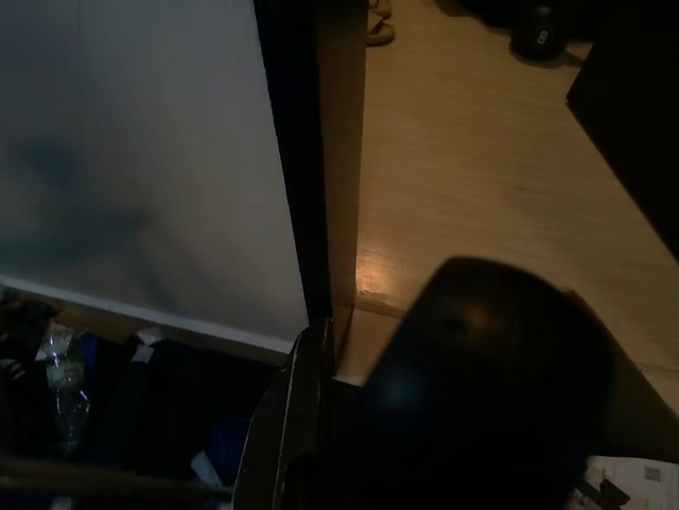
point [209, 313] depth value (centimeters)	60.1
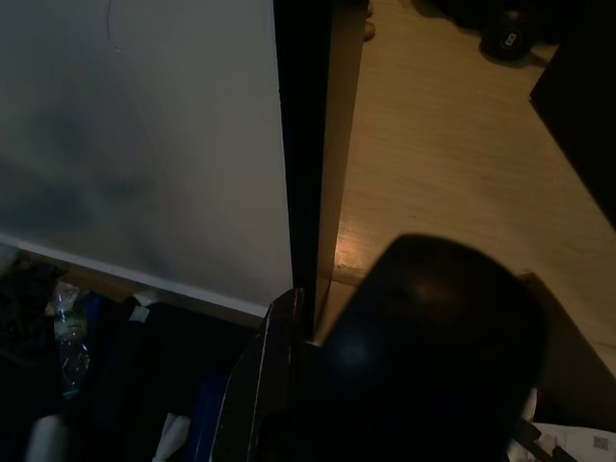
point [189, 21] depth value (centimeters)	22.0
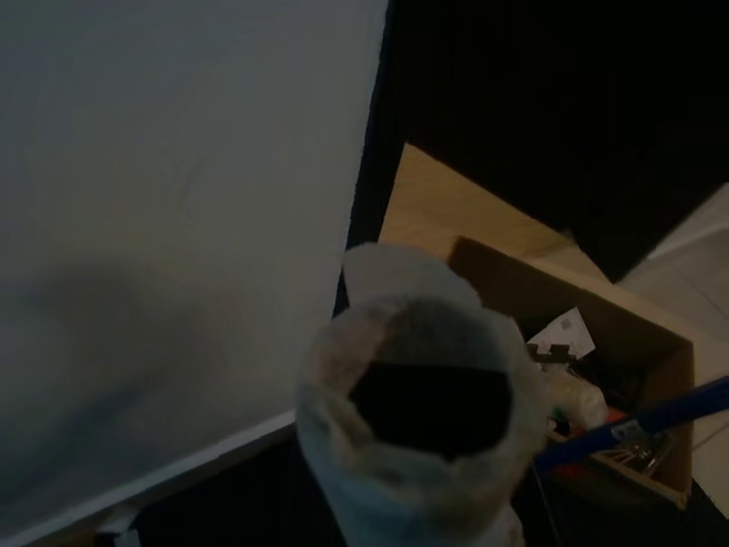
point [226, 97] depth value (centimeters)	22.0
